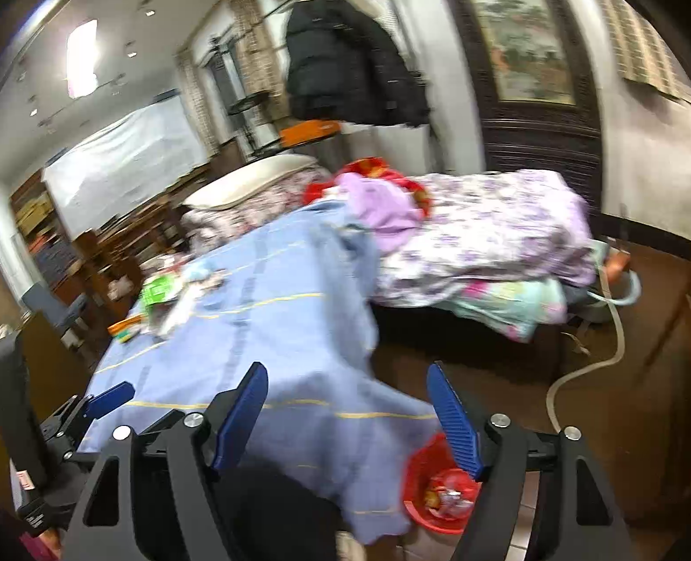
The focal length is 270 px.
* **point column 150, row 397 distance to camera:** 0.242 metres
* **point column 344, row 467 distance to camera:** 0.252 metres
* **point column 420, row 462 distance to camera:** 0.407 metres
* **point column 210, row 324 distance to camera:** 0.338 metres
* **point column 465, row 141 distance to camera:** 1.239 metres
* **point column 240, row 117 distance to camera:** 1.777 metres
